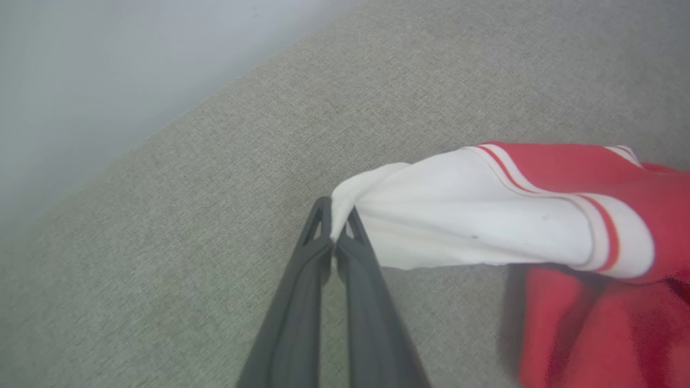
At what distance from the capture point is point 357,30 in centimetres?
23.7

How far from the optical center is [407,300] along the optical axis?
147mm

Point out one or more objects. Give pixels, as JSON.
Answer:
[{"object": "limp garment", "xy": [485, 215]}]

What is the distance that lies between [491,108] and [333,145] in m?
0.122

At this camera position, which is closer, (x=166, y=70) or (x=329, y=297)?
(x=329, y=297)

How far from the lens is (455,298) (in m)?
0.147

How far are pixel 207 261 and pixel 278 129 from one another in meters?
0.101

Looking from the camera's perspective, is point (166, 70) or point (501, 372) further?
point (166, 70)

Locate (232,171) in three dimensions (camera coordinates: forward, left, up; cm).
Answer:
(18.3, 7.7, 1.0)

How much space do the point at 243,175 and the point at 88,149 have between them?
10.38 inches

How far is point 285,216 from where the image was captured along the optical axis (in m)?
0.167

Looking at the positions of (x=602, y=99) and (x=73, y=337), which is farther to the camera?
(x=602, y=99)

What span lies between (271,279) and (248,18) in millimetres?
324

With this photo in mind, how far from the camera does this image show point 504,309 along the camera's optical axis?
0.145 m

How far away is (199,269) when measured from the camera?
157 millimetres

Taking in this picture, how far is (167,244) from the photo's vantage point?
164 millimetres

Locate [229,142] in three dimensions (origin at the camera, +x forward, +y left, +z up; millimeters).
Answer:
(193, 83, 32)

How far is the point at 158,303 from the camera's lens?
0.150 m
